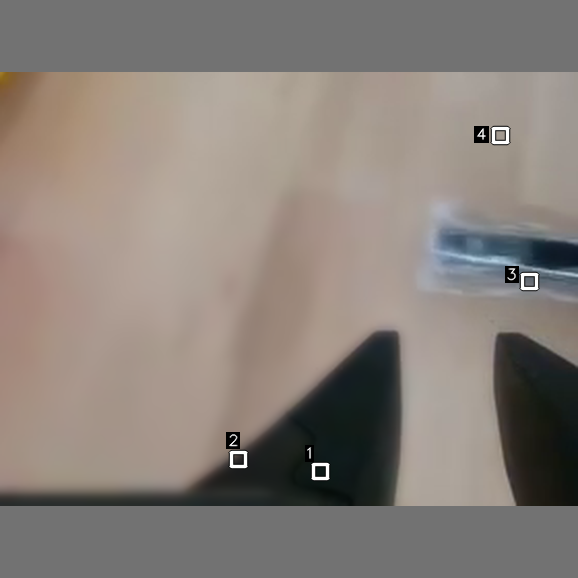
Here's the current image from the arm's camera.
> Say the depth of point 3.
Roughly 252 mm
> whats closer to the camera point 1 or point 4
Point 1
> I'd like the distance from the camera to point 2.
Roughly 69 mm
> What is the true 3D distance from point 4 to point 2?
Roughly 241 mm
